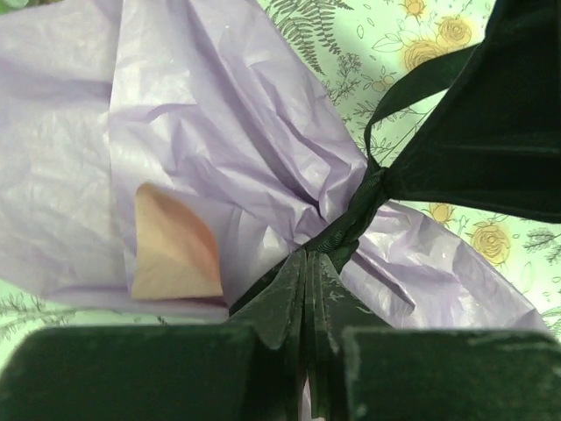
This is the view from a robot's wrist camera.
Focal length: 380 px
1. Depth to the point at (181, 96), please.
0.200 meters
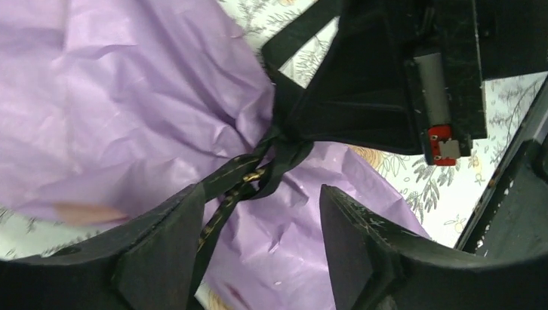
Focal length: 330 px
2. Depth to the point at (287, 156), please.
0.189 meters
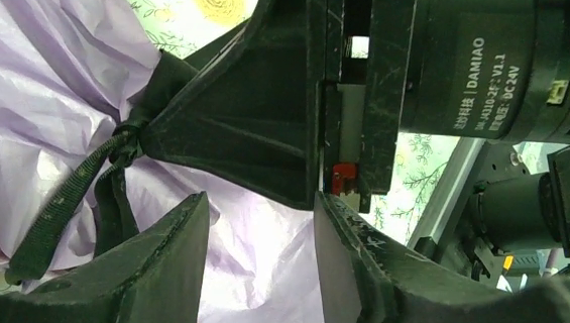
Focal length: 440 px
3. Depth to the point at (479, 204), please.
0.390 meters
